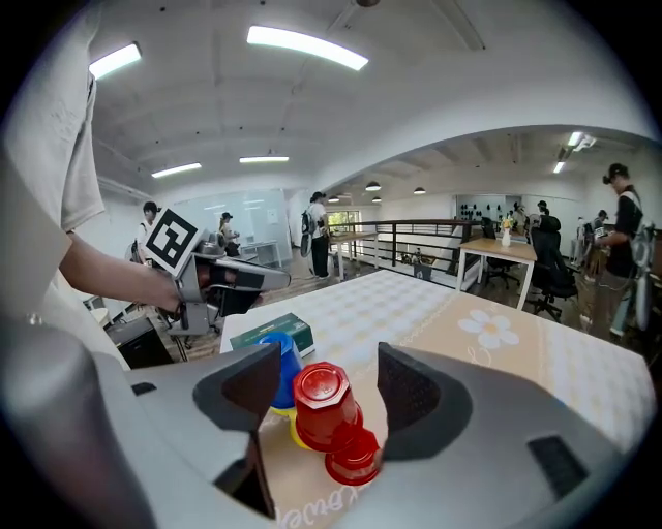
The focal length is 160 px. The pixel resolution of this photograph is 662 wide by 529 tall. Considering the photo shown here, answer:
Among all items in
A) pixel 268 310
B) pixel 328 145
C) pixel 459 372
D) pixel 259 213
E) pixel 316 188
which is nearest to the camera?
pixel 459 372

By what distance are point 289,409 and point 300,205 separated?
5.26 m

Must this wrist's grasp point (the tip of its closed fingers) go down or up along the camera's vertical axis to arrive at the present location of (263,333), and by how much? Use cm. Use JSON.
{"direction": "down", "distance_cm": 7.8}

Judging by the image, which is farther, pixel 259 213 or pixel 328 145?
pixel 259 213

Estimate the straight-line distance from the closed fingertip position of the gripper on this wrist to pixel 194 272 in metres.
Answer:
0.16

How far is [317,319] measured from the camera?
1.516ft

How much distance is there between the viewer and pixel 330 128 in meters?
2.71

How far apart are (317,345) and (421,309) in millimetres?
335

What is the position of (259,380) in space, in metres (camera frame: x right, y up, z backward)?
(-0.036, -0.055, -0.064)

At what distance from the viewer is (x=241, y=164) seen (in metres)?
3.34

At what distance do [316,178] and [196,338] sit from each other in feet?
15.78

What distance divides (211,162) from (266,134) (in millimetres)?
1649

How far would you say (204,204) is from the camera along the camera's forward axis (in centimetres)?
312.8

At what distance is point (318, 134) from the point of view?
289.2cm

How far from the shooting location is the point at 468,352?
9.91 inches

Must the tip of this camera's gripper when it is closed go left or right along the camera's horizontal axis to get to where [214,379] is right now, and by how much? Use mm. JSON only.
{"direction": "left", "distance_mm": 38}

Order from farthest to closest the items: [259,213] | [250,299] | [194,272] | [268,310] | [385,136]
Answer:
[259,213], [385,136], [268,310], [250,299], [194,272]

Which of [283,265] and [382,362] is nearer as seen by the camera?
[382,362]

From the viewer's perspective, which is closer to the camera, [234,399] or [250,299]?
[234,399]

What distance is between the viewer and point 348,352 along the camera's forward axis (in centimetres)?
32.5

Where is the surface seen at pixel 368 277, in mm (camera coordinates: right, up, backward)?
(187, -39, -762)

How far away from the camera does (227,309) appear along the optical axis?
209mm

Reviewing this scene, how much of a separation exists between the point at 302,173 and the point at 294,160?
447 mm

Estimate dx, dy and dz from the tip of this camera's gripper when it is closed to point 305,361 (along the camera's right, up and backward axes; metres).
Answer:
(-0.048, -0.146, -0.203)

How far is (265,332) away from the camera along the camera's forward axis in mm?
297

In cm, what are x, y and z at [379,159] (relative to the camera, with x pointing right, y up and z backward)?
(87.2, 200.6, -243.1)

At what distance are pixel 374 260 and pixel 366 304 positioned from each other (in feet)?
8.75
